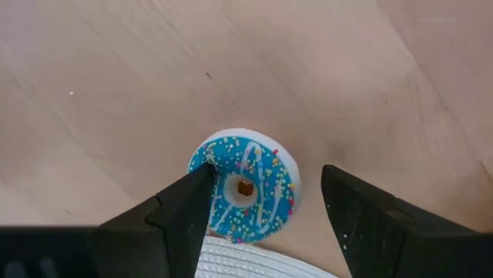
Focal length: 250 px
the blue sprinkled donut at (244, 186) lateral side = Left.
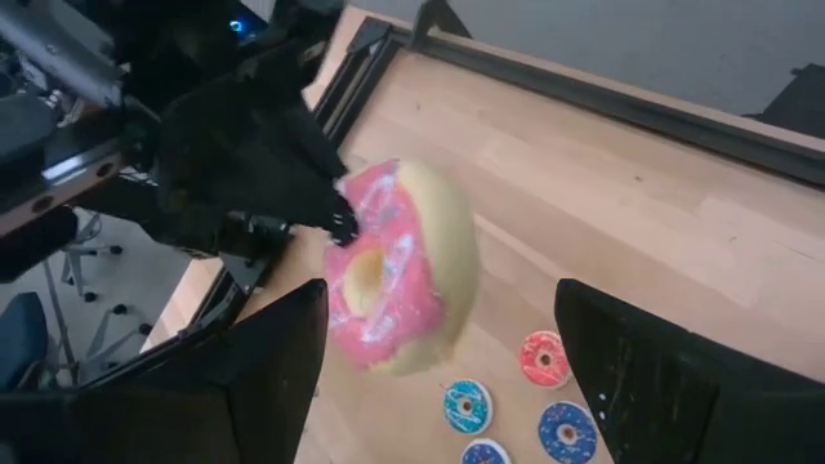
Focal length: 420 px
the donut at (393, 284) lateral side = Left.
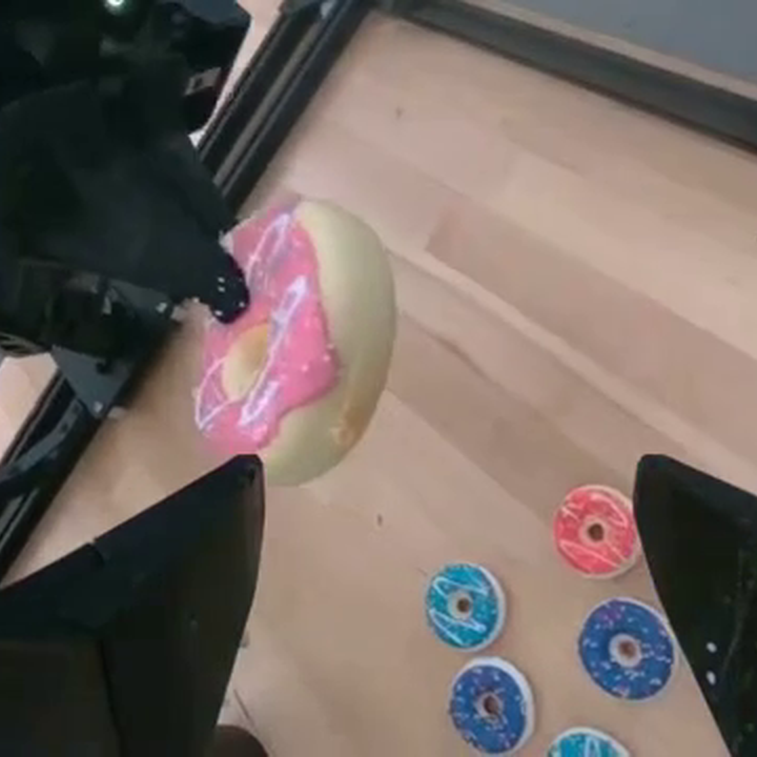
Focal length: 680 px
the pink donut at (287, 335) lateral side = Left.
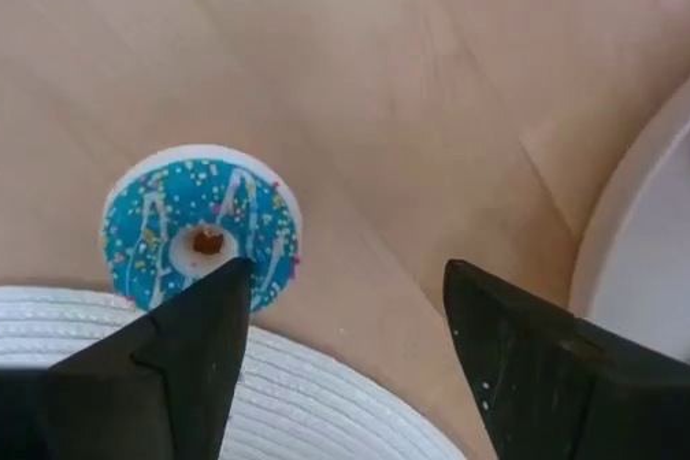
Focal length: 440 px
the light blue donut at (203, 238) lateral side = Left.
